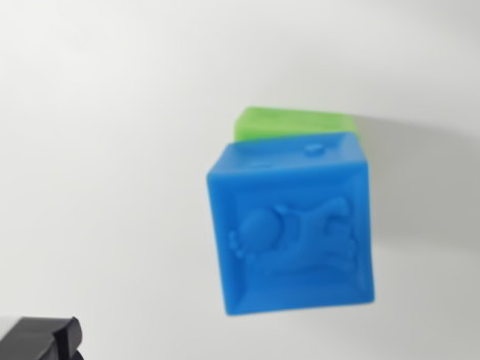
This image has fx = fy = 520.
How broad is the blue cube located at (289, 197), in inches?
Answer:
2.1 inches
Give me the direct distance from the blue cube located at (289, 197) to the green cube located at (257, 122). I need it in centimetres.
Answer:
6.2 centimetres
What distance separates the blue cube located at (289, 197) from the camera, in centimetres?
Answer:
17.7 centimetres
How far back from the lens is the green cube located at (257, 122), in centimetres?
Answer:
22.8 centimetres
